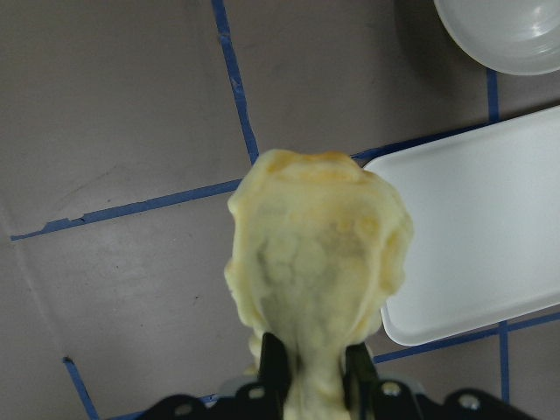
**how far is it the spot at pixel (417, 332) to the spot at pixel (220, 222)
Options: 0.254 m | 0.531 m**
0.254 m

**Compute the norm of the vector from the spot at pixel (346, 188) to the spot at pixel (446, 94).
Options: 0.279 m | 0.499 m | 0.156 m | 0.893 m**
0.279 m

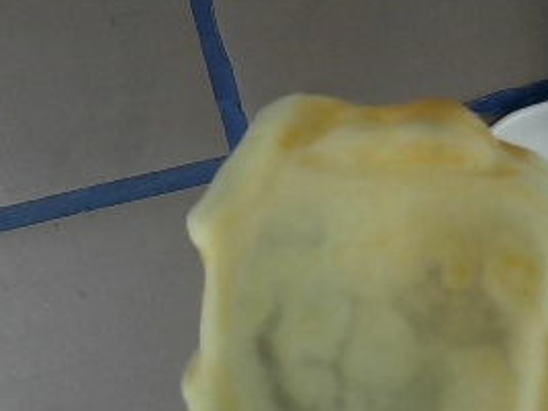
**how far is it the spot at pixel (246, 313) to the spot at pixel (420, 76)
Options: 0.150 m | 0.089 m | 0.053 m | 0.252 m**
0.252 m

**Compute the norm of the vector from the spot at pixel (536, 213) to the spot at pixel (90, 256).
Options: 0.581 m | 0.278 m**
0.278 m

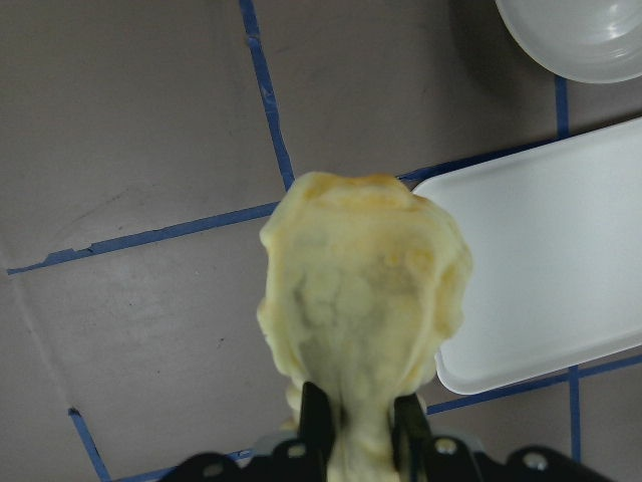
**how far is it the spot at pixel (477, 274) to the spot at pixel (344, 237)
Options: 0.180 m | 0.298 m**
0.298 m

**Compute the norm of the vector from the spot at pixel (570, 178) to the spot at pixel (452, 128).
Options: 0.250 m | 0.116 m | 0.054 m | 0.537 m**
0.116 m

